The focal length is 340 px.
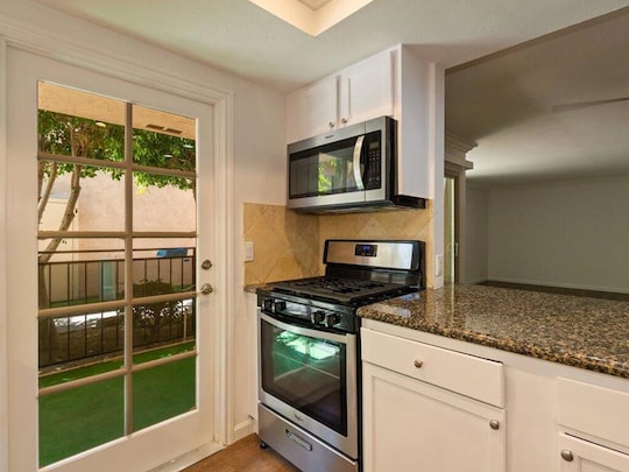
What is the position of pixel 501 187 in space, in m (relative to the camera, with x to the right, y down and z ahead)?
(4.57, -1.19, 7.97)

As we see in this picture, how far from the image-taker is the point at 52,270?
1.54m

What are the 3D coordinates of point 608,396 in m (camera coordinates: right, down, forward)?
(0.76, 0.41, 0.83)

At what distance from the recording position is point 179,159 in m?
1.90

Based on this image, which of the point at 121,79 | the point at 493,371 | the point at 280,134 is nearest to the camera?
the point at 493,371

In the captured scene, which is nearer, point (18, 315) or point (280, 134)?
point (18, 315)

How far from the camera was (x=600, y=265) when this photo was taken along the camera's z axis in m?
6.82

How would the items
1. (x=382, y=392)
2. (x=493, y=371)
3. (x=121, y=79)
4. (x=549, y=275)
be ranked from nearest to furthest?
(x=493, y=371), (x=382, y=392), (x=121, y=79), (x=549, y=275)

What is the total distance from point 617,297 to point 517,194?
2.96 metres

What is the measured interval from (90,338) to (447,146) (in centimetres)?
374

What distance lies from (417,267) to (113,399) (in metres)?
1.67

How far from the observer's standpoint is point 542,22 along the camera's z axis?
144 cm

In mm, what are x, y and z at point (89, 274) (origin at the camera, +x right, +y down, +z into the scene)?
(-1039, 178, 1617)

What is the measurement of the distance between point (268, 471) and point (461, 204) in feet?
11.5

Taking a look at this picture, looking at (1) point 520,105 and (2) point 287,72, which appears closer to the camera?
(2) point 287,72

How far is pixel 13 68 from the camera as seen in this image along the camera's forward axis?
143 centimetres

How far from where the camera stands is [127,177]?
5.67 ft

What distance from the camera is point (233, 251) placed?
2016 mm

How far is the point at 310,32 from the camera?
160 centimetres

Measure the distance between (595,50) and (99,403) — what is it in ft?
11.1

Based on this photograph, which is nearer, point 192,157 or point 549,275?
point 192,157

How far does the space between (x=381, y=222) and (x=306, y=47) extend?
41.6 inches

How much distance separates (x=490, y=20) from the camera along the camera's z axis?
1.43 meters
